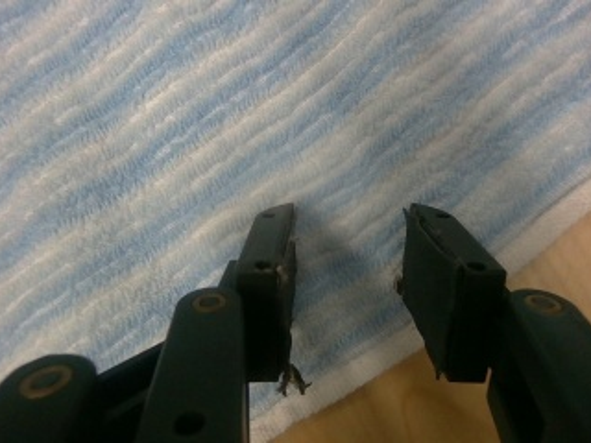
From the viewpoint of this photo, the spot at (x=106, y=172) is 12.0 cm away.
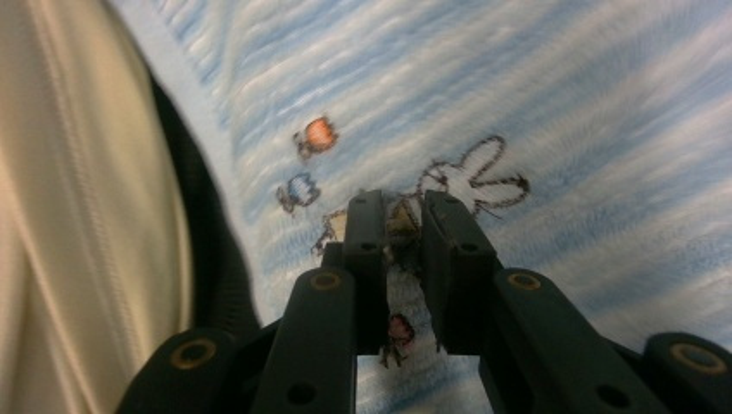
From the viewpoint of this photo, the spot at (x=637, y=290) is 9.5 cm away.
